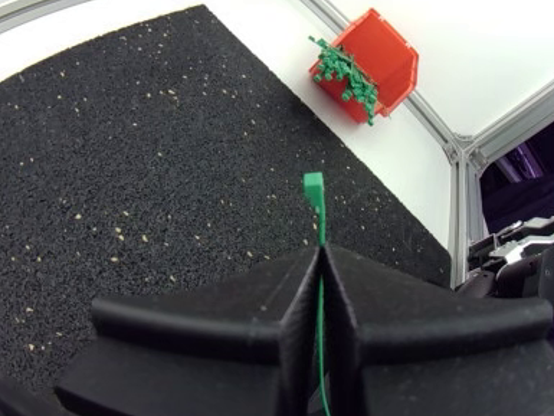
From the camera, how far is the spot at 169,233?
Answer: approx. 26.3 centimeters
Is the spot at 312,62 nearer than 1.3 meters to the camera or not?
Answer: yes
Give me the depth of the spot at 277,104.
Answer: approx. 41.8 centimeters
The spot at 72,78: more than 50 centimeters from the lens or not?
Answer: no
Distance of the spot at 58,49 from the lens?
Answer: approx. 26.5 centimeters
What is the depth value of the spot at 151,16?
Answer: approx. 36.7 centimeters
